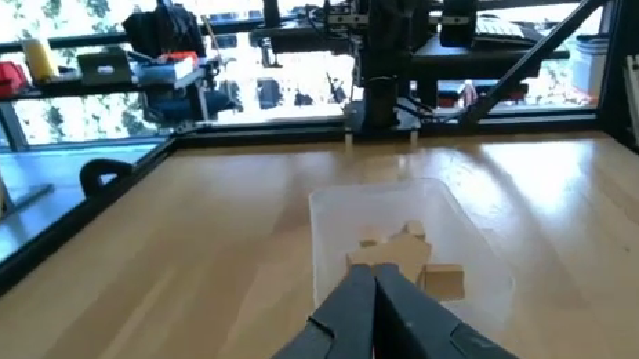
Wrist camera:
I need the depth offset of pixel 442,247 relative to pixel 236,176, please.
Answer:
-244 millimeters
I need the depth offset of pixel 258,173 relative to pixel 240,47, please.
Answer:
-2415 millimeters
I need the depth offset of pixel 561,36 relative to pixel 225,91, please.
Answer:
-2279 millimeters
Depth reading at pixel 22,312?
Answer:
401 millimeters
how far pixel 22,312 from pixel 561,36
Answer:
747 millimeters
